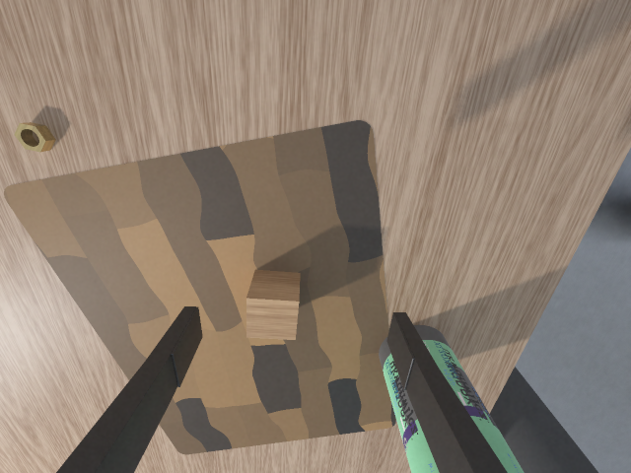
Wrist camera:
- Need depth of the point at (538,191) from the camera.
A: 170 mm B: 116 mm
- A
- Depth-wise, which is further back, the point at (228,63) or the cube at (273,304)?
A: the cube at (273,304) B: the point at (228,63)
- A
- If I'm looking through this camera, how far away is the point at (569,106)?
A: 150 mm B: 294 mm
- A
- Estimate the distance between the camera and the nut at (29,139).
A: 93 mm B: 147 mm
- B
